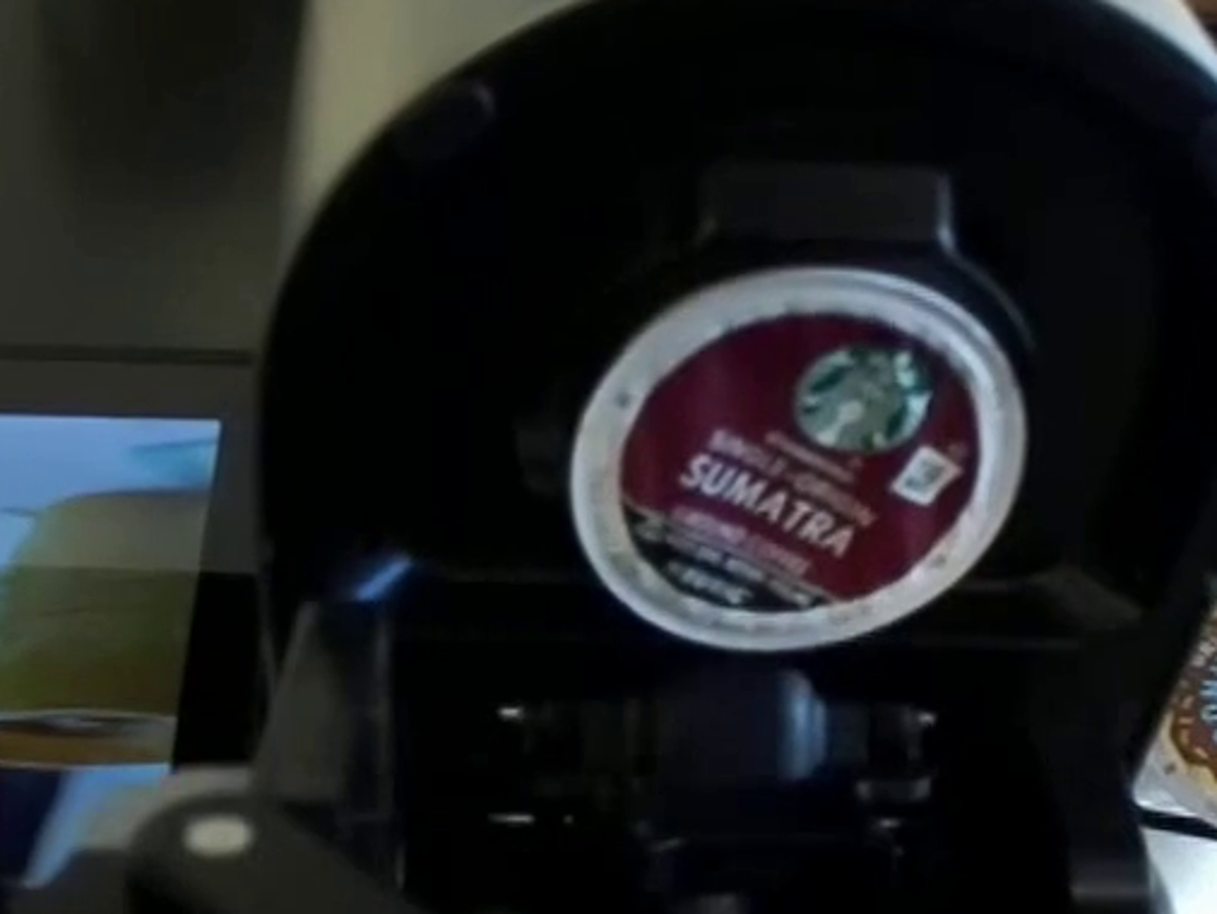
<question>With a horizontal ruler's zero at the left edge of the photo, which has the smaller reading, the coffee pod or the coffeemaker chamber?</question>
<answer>The coffeemaker chamber</answer>
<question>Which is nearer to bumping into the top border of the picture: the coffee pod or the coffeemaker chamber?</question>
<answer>The coffeemaker chamber</answer>
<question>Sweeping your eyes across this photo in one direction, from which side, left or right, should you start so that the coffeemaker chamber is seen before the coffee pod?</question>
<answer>Left</answer>
